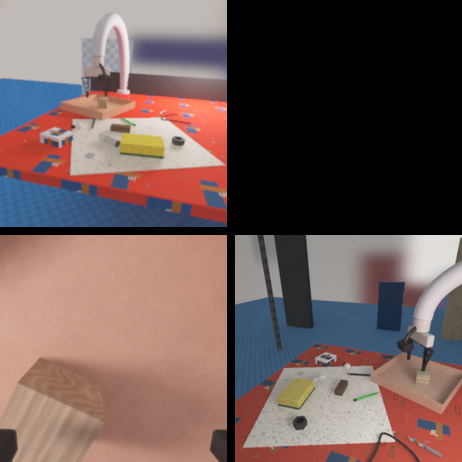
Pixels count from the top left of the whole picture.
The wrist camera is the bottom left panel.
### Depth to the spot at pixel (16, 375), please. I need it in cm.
I'd say 12.9 cm.

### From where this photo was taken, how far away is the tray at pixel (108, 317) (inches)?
5.0 in, roughly.

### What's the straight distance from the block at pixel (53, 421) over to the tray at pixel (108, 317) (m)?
Close to 0.067 m.

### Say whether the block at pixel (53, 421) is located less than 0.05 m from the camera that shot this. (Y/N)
N

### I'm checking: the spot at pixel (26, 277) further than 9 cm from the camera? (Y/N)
Y

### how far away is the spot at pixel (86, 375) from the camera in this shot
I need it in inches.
5.2 in.

